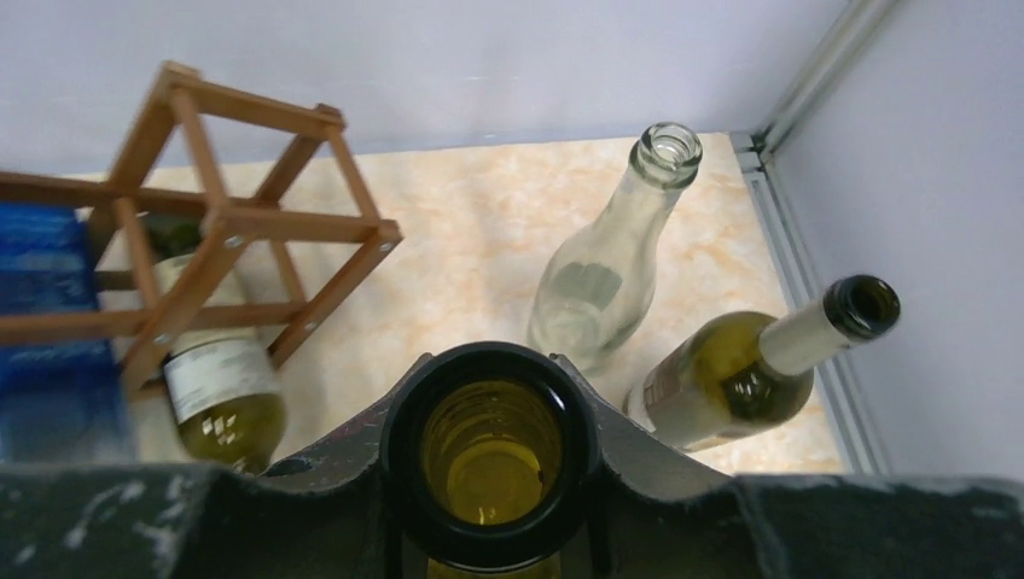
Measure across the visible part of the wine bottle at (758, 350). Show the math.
True span ≈ 6.7 cm
Opposite edges: (726, 313), (804, 403)
Span in pixels = sqrt((804 - 726)^2 + (403 - 313)^2) = 119 px
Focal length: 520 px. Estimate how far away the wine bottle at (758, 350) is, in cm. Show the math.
Distance from the camera = focal length * true span / span in pixels = 520 * 6.7 / 119 = 29.3 cm
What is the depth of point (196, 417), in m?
0.355
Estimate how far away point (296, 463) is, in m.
0.076
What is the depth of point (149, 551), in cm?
3.1
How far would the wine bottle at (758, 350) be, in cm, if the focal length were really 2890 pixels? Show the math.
Distance from the camera = focal length * true span / span in pixels = 2890 * 6.7 / 119 = 162.7 cm
